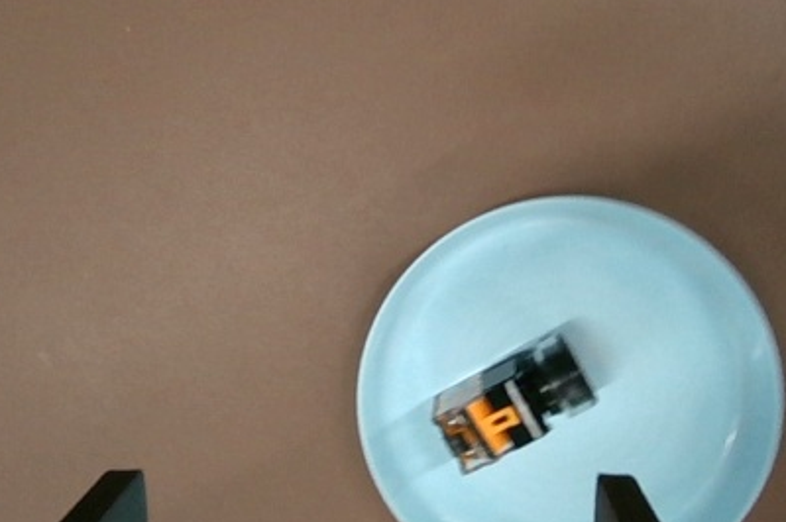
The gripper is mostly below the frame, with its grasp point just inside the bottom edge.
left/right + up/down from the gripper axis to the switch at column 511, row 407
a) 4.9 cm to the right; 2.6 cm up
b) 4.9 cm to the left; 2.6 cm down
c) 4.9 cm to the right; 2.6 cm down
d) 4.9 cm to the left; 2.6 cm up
c)
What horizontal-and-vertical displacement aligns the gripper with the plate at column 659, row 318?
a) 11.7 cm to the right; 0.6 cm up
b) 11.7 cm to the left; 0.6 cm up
a)
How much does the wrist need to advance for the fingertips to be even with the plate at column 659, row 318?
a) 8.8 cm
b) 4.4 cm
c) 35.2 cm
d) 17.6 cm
d)
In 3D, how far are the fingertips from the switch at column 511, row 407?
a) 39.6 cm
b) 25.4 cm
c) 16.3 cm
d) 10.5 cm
c)
